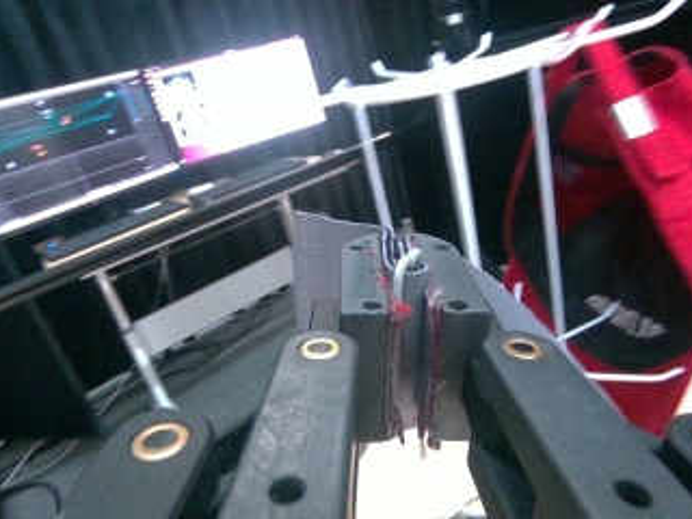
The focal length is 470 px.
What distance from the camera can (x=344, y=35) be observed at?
8.368 feet

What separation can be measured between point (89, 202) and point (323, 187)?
1.34 m

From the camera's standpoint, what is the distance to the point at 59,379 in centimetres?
150.3

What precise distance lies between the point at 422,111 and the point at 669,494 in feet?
5.50

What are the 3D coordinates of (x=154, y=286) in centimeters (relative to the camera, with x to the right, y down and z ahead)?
(-83.0, 11.7, 204.0)

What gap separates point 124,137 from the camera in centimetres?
155.7

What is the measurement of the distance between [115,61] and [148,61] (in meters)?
0.13

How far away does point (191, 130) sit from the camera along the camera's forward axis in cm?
168.7

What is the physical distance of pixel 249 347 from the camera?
2.14m

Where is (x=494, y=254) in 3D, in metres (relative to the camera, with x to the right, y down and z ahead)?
(0.577, -0.021, 1.825)

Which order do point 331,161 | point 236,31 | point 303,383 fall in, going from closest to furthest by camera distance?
point 303,383 → point 331,161 → point 236,31

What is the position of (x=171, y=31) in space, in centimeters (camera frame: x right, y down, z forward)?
(-75.7, -99.3, 203.9)

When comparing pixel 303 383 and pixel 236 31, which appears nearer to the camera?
pixel 303 383

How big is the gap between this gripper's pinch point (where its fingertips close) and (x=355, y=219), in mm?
2710

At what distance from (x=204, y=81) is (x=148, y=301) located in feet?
3.15

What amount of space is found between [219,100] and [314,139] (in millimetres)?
881

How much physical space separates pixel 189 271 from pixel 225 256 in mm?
193

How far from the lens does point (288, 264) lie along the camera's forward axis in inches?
81.43

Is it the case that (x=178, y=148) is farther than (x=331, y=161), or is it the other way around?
(x=178, y=148)

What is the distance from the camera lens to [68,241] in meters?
1.42

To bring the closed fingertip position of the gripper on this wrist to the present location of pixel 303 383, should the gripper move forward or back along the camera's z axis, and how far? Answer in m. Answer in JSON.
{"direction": "back", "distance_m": 0.048}

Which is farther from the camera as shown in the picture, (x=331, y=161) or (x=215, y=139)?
(x=215, y=139)

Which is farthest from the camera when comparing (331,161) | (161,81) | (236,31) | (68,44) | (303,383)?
(236,31)

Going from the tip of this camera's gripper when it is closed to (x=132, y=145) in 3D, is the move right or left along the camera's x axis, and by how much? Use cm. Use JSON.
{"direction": "left", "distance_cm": 72.6}

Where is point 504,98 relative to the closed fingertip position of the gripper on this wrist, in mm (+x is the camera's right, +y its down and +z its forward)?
(510, -536, 1417)

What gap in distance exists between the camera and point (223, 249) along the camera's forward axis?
225.8cm

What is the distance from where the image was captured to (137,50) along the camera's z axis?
1.98 m
